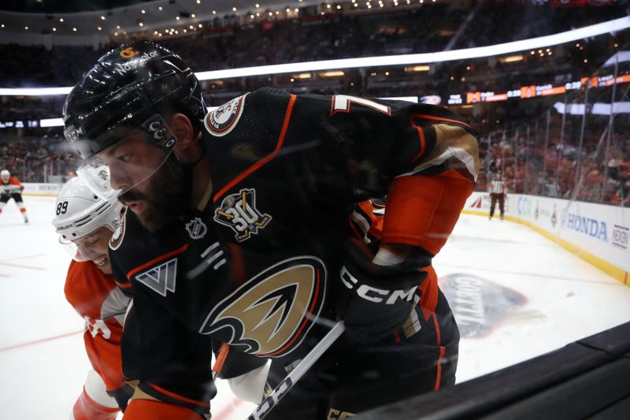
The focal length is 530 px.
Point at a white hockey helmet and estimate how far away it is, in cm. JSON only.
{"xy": [83, 211], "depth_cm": 179.2}
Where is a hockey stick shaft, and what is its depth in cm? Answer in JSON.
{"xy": [298, 372], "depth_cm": 124.7}
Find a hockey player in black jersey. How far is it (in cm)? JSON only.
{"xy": [272, 235], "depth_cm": 111.8}
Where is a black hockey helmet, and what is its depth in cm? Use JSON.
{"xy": [129, 94], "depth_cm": 112.0}
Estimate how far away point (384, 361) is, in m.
1.225
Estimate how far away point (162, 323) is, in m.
1.244
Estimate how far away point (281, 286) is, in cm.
115.8
